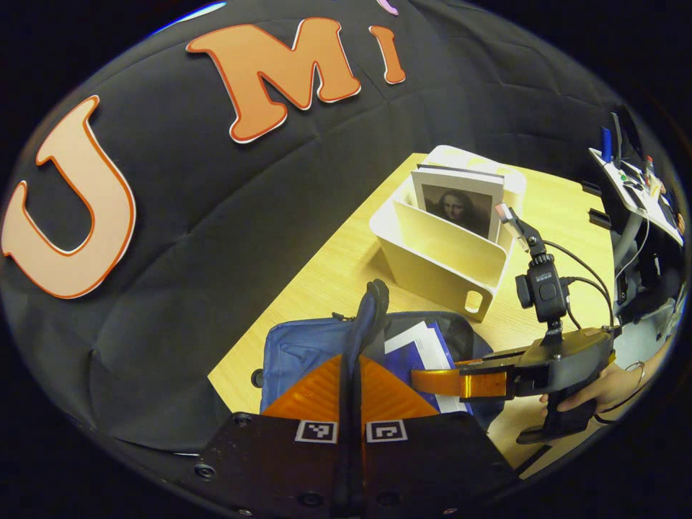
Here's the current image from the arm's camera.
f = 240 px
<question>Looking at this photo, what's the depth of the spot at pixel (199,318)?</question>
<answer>About 0.405 meters</answer>
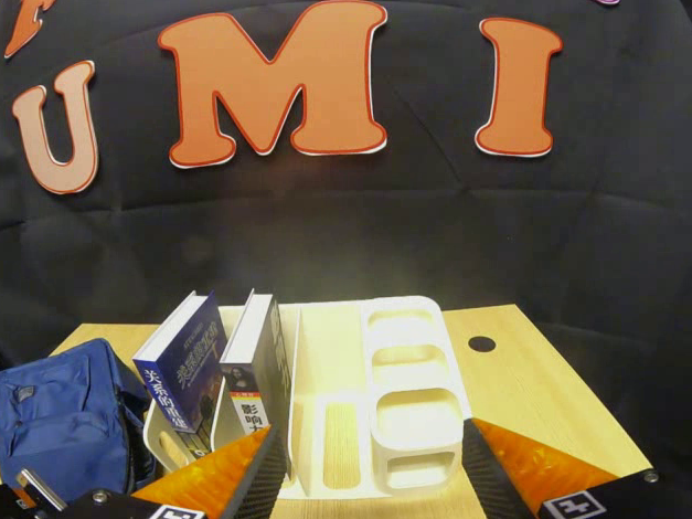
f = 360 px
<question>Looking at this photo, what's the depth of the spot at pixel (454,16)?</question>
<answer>About 0.420 meters</answer>
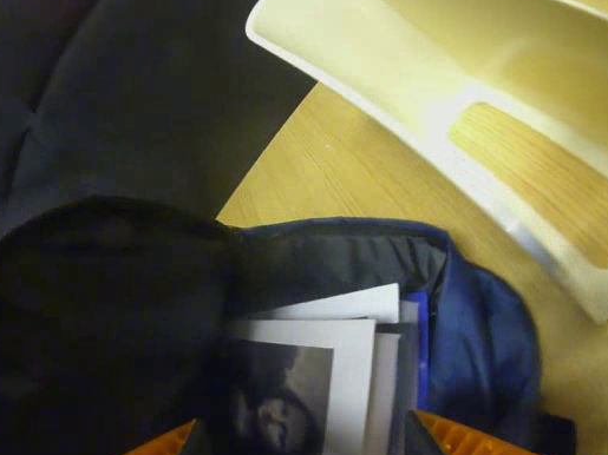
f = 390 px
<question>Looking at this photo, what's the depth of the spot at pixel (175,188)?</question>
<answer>About 0.477 meters</answer>
